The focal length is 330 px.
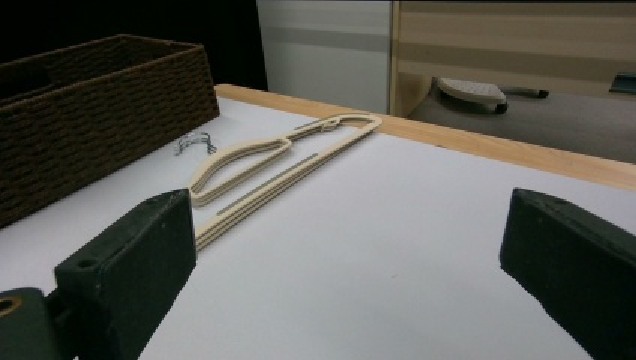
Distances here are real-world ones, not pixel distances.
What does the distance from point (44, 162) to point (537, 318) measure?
52.4cm

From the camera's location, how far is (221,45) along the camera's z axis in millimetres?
1354

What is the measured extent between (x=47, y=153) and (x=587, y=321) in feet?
1.64

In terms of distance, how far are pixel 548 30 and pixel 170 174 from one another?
52.18 inches

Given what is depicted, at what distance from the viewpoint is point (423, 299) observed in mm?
260

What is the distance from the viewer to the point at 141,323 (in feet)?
0.23

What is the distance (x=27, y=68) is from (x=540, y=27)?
144.4cm

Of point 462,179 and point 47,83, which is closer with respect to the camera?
point 462,179

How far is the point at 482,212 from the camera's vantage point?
13.09 inches

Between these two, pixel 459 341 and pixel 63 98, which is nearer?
pixel 459 341

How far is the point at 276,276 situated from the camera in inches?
11.41

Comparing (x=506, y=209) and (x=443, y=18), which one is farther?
(x=443, y=18)

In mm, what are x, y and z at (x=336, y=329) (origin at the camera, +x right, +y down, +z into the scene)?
(14, 113, 246)

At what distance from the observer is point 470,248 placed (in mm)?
297

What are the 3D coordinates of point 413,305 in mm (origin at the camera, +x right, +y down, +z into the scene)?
(75, 99, 257)

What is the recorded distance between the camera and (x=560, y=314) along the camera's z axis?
0.252ft

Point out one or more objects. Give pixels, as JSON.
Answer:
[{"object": "hanger", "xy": [204, 186]}]

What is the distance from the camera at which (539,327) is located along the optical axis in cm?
23.3
